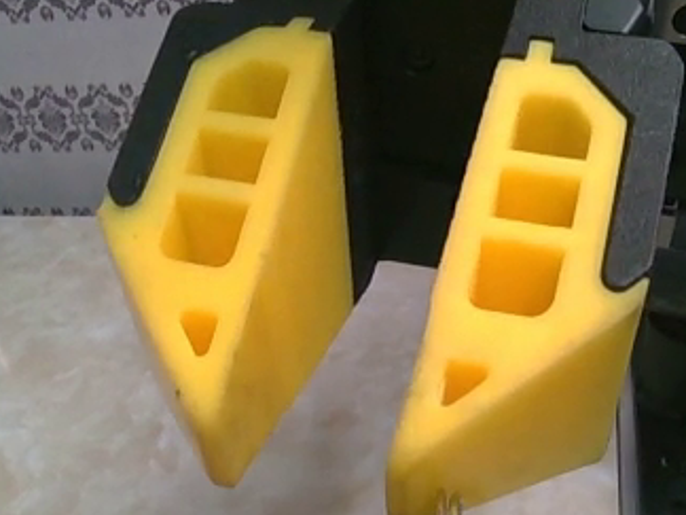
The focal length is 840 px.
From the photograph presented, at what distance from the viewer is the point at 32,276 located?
29.26 inches

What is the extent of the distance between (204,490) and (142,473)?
4.5cm

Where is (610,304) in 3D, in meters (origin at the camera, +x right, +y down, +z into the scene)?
(0.033, 0.006, 0.099)

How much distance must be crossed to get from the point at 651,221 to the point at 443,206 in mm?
63

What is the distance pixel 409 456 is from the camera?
0.094m

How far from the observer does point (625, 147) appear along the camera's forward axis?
11.0 centimetres

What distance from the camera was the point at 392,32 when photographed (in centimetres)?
14.3

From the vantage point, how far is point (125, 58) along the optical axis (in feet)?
2.698

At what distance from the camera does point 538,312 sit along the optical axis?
0.357ft

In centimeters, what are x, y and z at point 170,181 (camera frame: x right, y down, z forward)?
(-2.3, -1.0, 11.6)

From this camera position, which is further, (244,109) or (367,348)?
(367,348)

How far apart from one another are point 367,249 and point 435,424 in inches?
2.84

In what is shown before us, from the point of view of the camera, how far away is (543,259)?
4.10 inches

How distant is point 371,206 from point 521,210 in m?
0.054

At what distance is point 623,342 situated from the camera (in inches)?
3.98

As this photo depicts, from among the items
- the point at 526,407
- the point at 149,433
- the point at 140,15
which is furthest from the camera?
the point at 140,15

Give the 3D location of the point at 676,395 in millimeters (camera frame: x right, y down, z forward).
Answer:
(185, 76, 444)

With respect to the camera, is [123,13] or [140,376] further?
[123,13]

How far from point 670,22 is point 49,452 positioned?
492 mm

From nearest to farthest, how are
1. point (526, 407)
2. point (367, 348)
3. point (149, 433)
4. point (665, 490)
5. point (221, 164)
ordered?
point (526, 407) < point (221, 164) < point (665, 490) < point (149, 433) < point (367, 348)

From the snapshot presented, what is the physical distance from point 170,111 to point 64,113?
80.2 centimetres

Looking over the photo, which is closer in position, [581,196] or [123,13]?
[581,196]

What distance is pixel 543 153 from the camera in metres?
0.120
